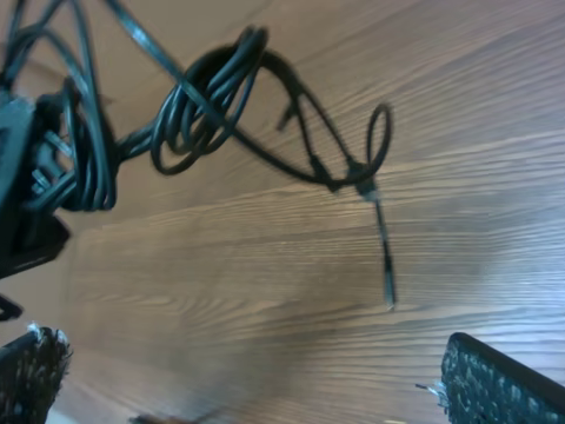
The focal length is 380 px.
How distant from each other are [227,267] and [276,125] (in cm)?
23.7

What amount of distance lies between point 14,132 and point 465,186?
15.44 inches

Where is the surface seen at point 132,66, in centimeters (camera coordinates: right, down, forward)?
(-37.0, -35.9, 91.4)

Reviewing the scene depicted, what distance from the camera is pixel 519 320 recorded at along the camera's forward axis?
349 millimetres

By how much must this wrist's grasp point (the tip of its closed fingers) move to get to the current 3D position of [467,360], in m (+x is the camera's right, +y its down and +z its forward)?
(0.047, -0.001, -0.008)

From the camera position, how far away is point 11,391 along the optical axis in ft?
0.226

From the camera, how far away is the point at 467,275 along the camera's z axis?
38.4 cm

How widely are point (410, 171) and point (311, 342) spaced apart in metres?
0.236

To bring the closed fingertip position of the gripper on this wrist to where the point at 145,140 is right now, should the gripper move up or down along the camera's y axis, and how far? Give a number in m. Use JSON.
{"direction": "up", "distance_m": 0.063}

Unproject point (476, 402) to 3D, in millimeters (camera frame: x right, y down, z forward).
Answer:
(42, 41, 85)

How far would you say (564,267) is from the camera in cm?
33.8

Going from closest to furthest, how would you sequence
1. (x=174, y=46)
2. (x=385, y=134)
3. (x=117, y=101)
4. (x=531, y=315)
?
(x=531, y=315) → (x=385, y=134) → (x=174, y=46) → (x=117, y=101)

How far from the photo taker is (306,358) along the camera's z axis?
0.471 meters

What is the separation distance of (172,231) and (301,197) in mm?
302

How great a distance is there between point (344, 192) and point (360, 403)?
0.801ft

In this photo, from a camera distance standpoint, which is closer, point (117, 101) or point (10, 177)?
point (10, 177)

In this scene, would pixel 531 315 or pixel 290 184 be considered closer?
pixel 531 315

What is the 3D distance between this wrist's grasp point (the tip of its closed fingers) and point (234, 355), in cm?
48.5

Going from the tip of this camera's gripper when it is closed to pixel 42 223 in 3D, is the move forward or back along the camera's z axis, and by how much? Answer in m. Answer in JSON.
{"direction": "forward", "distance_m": 0.109}

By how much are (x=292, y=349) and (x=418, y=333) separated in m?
0.162

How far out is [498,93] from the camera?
0.408 metres

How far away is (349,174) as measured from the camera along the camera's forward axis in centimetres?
49.8

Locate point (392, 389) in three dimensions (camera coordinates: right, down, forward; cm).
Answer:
(11.3, 18.3, 40.0)

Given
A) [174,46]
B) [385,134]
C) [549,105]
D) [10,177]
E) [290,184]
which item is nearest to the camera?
[10,177]

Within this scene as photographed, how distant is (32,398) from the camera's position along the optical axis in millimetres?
76

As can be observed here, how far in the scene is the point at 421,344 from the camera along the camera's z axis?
0.393 meters
